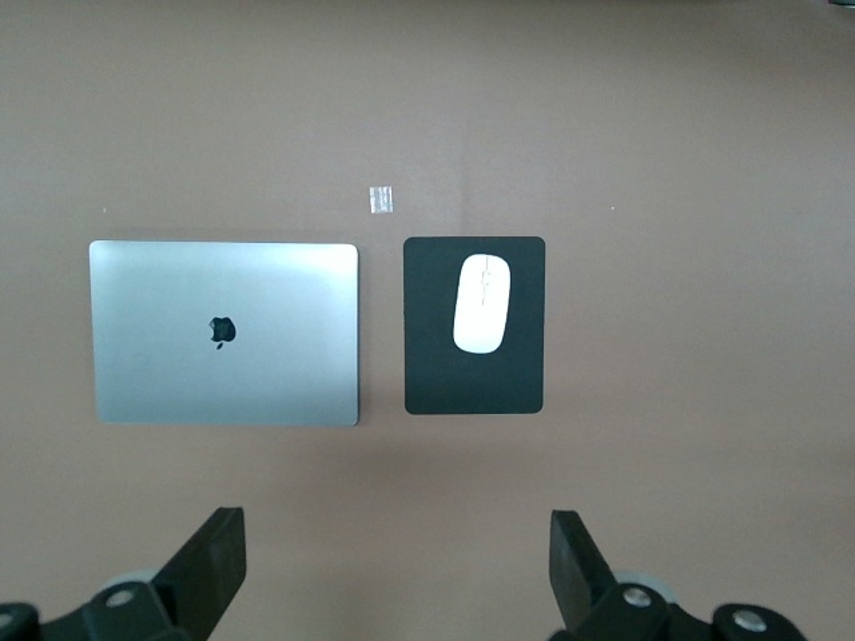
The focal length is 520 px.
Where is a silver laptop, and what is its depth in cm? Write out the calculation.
Pixel: (215, 333)
Opposite edges: (94, 331), (357, 334)
Size in pixels = sqrt((357 - 94)^2 + (334 - 331)^2) = 263 px
Actual size ≈ 30.2 cm
Distance from the camera = focal length * actual size / size in pixels = 520 * 30.2 / 263 = 59.7 cm
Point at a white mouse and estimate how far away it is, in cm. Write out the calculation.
Pixel: (485, 274)
Opposite edges: (475, 353), (488, 255)
Size in pixels = sqrt((488 - 475)^2 + (353 - 255)^2) = 99 px
Actual size ≈ 11.4 cm
Distance from the camera = focal length * actual size / size in pixels = 520 * 11.4 / 99 = 59.9 cm
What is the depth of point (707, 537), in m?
0.634
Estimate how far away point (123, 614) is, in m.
0.100
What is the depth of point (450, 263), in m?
0.594
